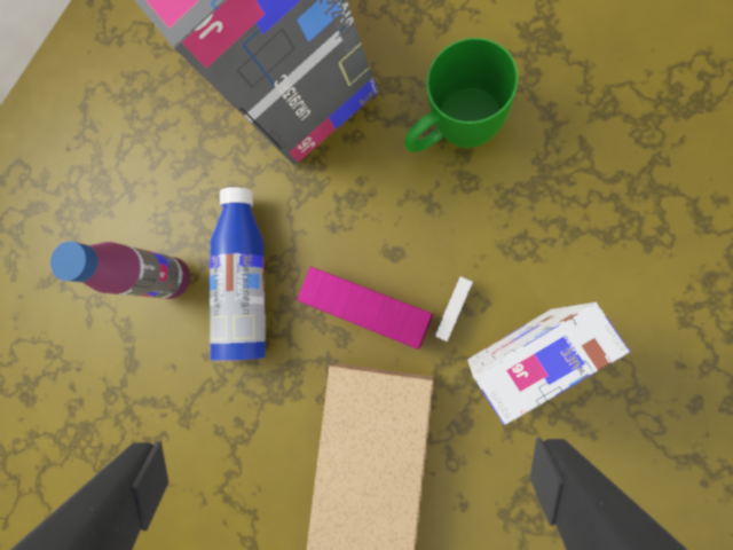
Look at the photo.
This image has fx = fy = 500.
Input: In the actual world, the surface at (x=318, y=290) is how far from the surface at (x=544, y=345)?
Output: 21.1 cm
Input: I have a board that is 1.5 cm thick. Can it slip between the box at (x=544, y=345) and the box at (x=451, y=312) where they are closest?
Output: yes
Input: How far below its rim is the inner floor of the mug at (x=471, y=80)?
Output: 7.1 cm
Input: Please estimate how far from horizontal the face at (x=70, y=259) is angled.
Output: 0 deg
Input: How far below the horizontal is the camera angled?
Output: 78 deg
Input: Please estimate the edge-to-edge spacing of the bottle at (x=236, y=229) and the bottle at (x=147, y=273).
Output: 3.7 cm
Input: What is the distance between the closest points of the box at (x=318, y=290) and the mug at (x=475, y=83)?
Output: 12.6 cm
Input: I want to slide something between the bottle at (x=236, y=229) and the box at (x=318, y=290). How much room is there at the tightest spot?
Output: 3.5 cm
